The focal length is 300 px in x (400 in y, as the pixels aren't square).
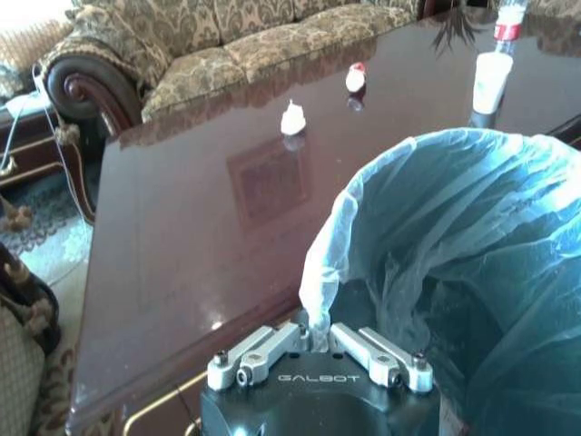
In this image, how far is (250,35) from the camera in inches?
75.56

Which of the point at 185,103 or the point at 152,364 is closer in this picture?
the point at 152,364

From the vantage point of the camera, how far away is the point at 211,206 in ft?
2.255

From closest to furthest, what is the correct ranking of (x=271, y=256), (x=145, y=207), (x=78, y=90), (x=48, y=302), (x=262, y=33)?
(x=271, y=256)
(x=145, y=207)
(x=48, y=302)
(x=78, y=90)
(x=262, y=33)

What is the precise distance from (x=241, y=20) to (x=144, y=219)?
1586 millimetres

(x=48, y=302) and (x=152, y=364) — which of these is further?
(x=48, y=302)

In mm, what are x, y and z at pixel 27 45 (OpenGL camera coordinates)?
(-1346, 666, -1493)

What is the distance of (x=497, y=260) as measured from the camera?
0.268 meters

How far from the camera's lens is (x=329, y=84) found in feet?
3.451

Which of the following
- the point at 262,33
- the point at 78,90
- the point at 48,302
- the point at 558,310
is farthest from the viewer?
the point at 262,33

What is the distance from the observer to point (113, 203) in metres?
0.757

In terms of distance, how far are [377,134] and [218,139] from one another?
18.03 inches

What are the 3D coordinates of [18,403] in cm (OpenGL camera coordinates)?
(-82.6, -41.0, -88.7)

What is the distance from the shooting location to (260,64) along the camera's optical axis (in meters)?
1.535

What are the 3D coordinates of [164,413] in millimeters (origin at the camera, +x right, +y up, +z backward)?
(-245, -274, -559)

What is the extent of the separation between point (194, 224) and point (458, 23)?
1322 mm

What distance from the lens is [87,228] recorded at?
1.620 meters

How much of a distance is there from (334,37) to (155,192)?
129.0 cm

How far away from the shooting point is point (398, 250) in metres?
0.273

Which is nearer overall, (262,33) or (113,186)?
(113,186)

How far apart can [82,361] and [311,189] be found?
0.492 metres

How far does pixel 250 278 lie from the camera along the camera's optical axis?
0.551 metres

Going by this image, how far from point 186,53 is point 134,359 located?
5.665 feet
